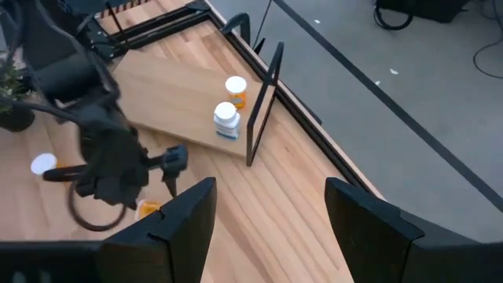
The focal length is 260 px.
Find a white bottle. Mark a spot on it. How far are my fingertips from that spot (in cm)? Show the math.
Where the fingertips would meet: pixel (273, 185), depth ≈ 10.9 cm
White bottle: pixel (225, 115), depth ≈ 48.3 cm
Forward = object depth − fingertip depth = 48.3 − 10.9 = 37.4 cm
Right of the fingertips ≈ -5.4 cm
Down from the fingertips ≈ -7.0 cm
Distance = √(forward² + right² + down²) = √(37.4² + (-5.4)² + (-7.0)²) = 38.4 cm
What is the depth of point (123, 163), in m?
0.345
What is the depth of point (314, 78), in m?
1.802
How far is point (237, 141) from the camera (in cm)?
55.2
